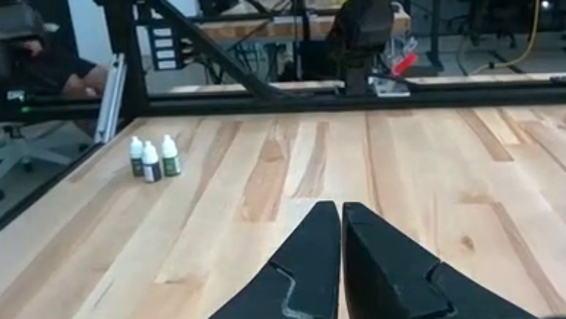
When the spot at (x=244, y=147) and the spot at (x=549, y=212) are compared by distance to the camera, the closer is the spot at (x=549, y=212).
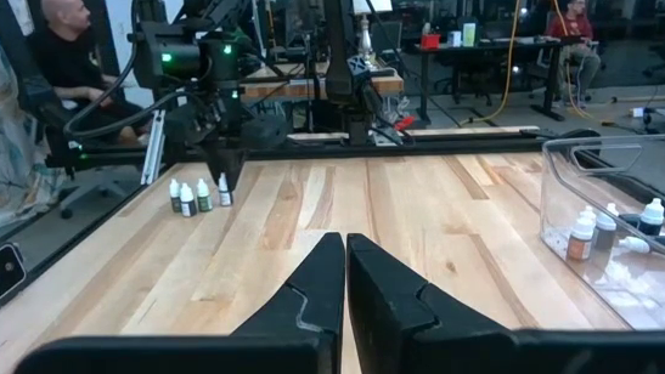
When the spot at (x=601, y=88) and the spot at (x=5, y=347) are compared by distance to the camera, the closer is the spot at (x=5, y=347).
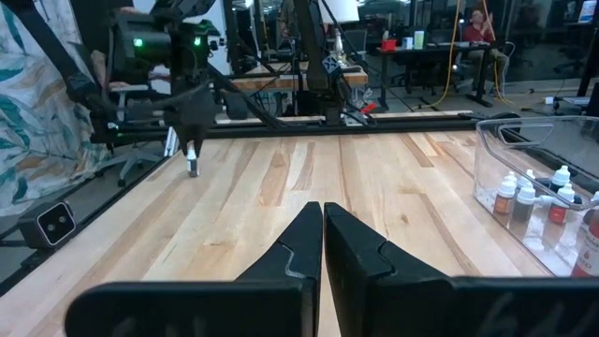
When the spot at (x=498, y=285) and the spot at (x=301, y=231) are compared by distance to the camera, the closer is the spot at (x=498, y=285).
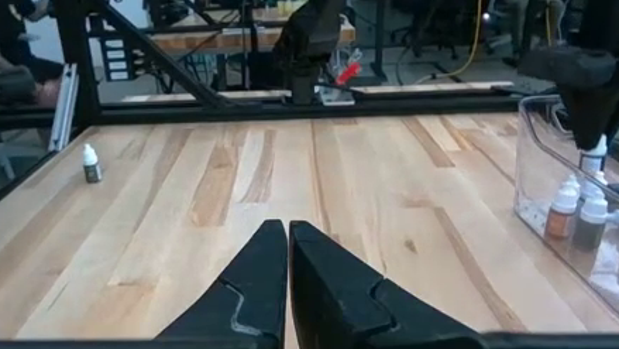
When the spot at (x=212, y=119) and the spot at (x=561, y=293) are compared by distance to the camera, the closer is the spot at (x=561, y=293).
